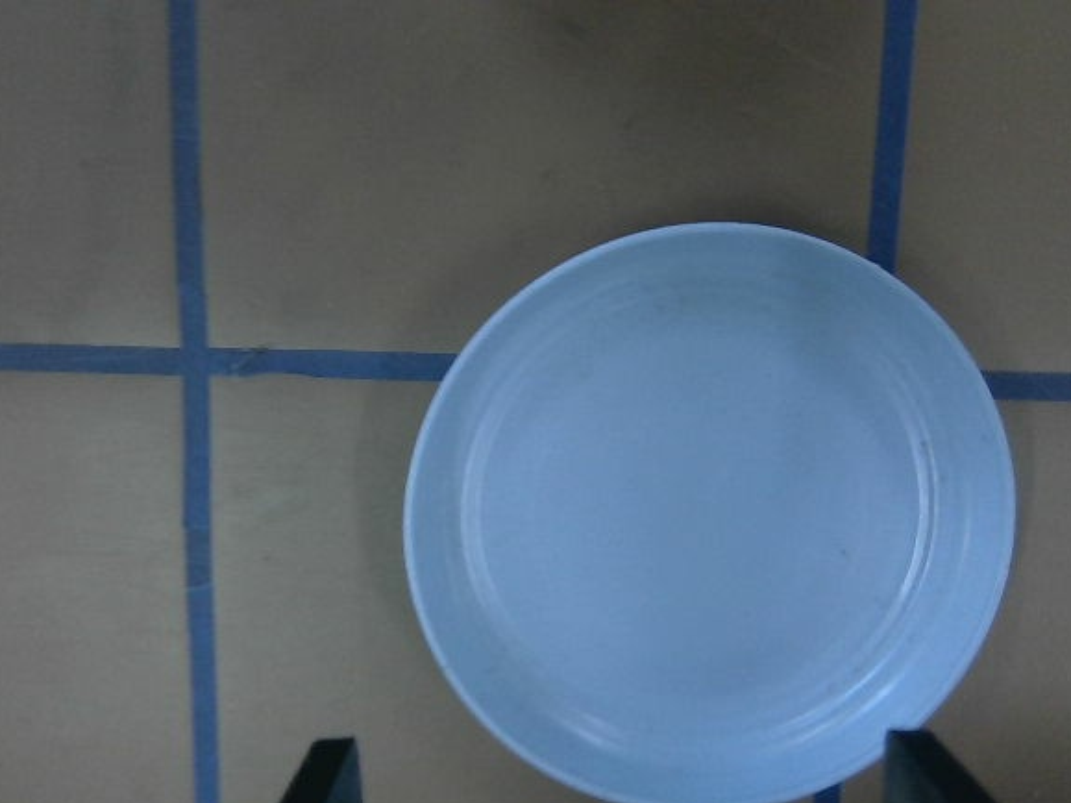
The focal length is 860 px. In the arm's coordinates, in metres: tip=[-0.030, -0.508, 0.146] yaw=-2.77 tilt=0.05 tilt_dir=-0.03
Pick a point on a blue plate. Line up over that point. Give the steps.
Blue plate: at (711, 489)
Where the gripper would land: (605, 566)
Gap right in the picture ≈ 0.037 m
Gap up in the picture ≈ 0.027 m
Picture right, in the arm's axes = (cos(yaw), sin(yaw)) = (cos(-2.77), sin(-2.77)) = (-0.932, -0.363)
Picture up, in the arm's axes = (-sin(yaw), cos(yaw)) = (0.363, -0.932)
Move = gap right · picture right + gap up · picture up = 0.037 · (-0.932, -0.363) + 0.027 · (0.363, -0.932) = (-0.025, -0.039) m
New position = tip + move = (-0.030, -0.508) + (-0.025, -0.039) = (-0.055, -0.547) m
Length of the move = √((-0.025)² + (-0.039)²) = 0.046 m
Lined up before the move (within 0.02 m)? 0.046 ≥ 0.02, so no
